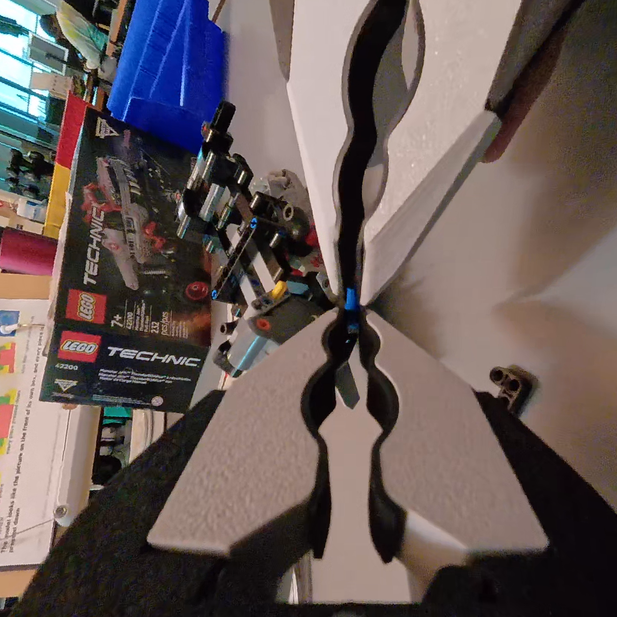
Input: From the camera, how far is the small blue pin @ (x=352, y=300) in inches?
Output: I'd say 5.4 in.
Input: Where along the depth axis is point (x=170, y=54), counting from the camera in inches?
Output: Maybe 26.9 in.
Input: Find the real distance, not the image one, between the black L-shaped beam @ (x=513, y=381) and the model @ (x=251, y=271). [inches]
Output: Somewhere around 5.7 in.
